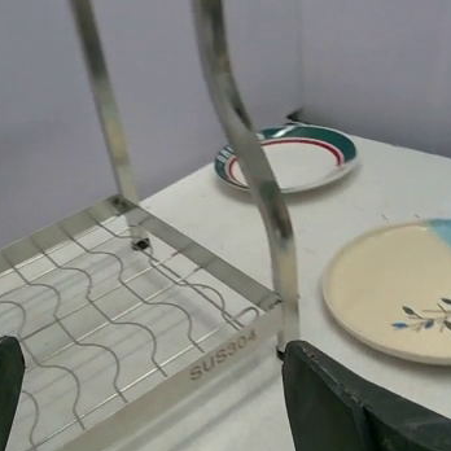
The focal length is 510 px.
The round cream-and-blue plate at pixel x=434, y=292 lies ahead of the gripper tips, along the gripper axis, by 23.3cm.
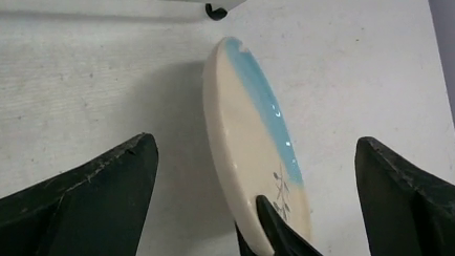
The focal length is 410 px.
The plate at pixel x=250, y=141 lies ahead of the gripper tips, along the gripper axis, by 9.2cm.
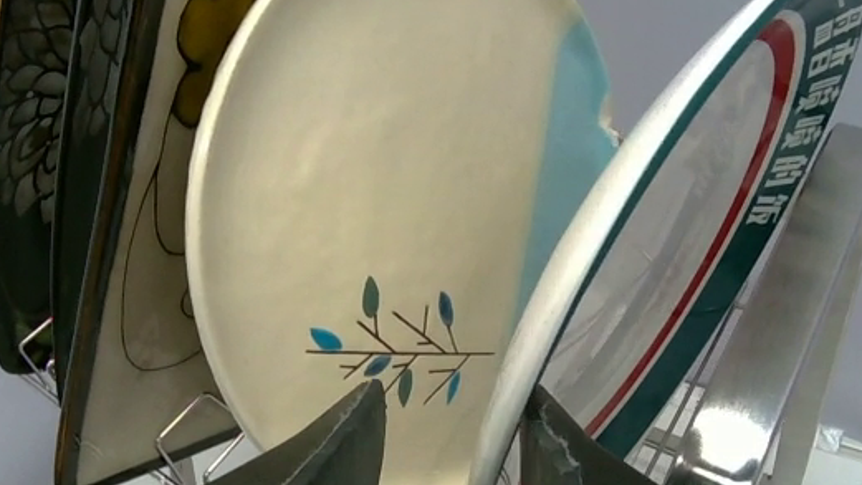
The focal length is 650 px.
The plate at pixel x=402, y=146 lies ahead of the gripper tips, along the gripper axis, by 9.5cm.
